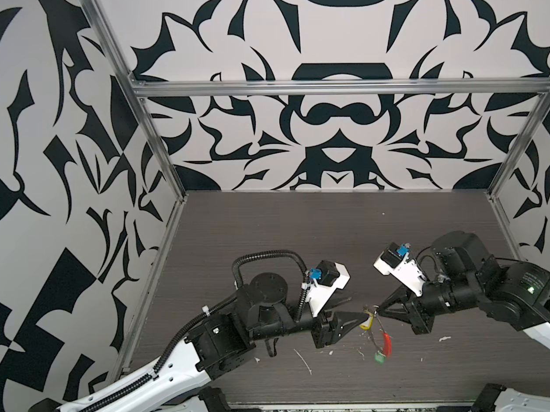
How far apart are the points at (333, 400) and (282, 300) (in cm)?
44.6
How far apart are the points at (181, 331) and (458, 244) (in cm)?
42.4
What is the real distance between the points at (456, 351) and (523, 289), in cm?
51.1
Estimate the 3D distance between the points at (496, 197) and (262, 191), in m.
0.89
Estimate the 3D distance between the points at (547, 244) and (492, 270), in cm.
66.5
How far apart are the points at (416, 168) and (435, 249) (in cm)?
77.4
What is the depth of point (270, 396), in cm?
79.8
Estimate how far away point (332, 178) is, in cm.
123.2
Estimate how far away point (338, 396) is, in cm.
79.5
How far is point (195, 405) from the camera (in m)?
0.63
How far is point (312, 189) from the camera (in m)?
1.27
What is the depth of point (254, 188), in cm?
125.6
